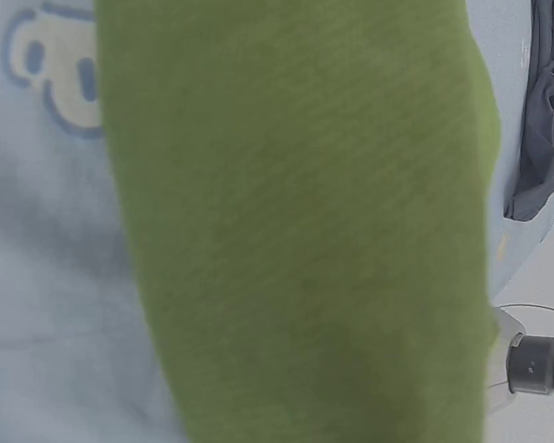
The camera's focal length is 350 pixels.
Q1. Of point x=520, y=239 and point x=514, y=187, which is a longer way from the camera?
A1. Point x=520, y=239

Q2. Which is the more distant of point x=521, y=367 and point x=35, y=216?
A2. Point x=521, y=367

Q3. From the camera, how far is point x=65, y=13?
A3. 0.081 metres

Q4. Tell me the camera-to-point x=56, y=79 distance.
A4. 0.087 metres

